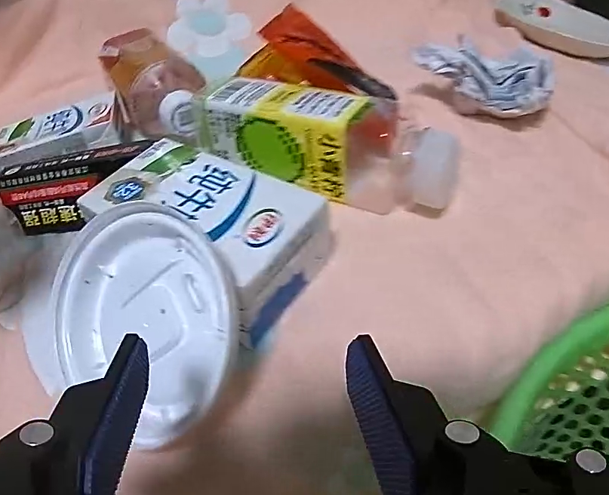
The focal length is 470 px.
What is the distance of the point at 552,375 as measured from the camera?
212mm

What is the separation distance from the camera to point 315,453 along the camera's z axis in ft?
0.556

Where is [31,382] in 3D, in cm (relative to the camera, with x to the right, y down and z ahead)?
(-12.6, 6.5, 18.4)

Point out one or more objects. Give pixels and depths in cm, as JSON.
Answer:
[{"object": "white lid", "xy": [146, 312], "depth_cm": 17.6}]

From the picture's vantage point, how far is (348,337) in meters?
0.197

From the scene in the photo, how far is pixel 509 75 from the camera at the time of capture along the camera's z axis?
301 millimetres

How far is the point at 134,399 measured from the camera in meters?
0.099

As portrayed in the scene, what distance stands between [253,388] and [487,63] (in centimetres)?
28.1

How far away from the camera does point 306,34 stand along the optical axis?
0.283 metres

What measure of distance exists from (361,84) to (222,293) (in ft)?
0.558

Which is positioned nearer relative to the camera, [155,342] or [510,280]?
[155,342]

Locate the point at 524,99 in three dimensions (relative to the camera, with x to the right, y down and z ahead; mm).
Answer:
(157, -100, 288)

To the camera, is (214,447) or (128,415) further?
(214,447)

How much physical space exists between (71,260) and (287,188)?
0.101 metres

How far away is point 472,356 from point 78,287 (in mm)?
174

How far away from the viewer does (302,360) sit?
190 mm

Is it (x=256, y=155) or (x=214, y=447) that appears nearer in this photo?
(x=214, y=447)

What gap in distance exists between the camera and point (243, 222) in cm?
19.2
